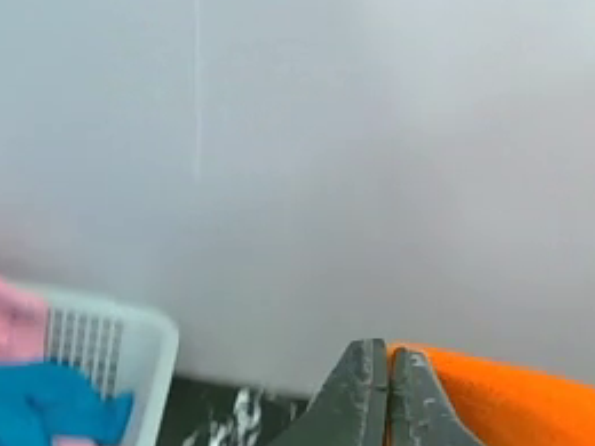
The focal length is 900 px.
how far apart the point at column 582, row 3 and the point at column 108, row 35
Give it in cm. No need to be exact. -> They're about 36 centimeters apart.
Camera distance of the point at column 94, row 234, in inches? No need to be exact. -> Depth: 32 inches.
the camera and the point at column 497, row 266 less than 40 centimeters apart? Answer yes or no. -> no
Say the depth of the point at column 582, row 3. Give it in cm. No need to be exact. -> Around 65 centimeters.
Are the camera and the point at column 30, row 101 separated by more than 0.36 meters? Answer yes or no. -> yes
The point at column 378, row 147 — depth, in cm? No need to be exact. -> It's 73 centimeters away.
